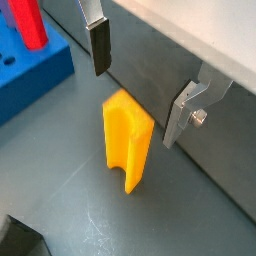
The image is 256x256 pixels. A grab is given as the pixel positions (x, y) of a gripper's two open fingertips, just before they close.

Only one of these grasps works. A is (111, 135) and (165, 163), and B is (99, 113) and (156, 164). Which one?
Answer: B

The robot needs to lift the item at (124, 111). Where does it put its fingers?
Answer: [[104, 161], [150, 115]]

